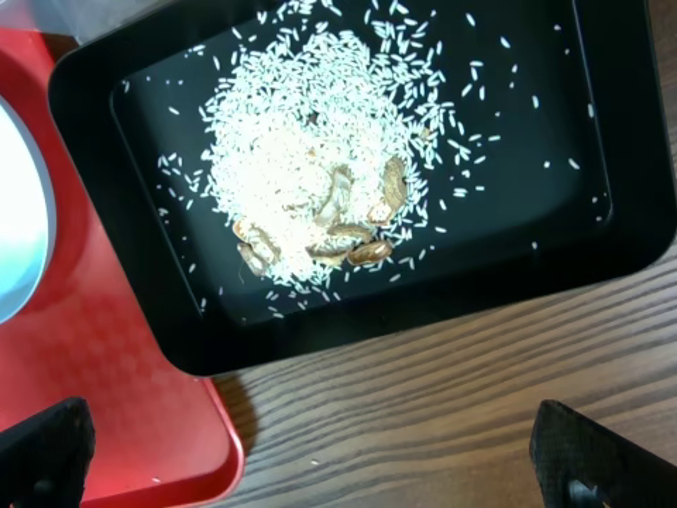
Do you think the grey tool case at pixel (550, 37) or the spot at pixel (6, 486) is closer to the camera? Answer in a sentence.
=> This image doesn't seem to have a grey tool case in it.
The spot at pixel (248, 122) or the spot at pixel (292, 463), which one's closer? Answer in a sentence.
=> Looking at the spot at pixel (292, 463) and the spot at pixel (248, 122), the camera sits closer to the spot at pixel (248, 122).
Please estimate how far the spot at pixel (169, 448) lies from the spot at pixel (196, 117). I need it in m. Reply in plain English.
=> Straight-line distance, the spot at pixel (169, 448) to the spot at pixel (196, 117): 0.237 m.
